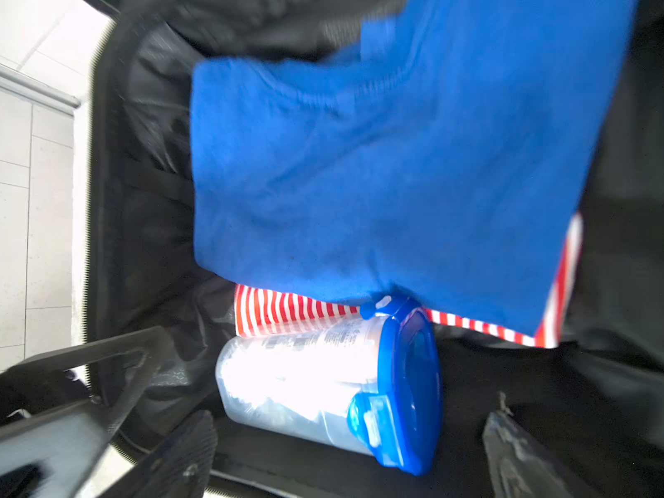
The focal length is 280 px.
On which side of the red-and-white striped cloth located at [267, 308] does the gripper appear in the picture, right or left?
right
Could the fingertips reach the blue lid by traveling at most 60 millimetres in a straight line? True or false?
true
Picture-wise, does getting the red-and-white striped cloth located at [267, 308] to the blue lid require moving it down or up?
down
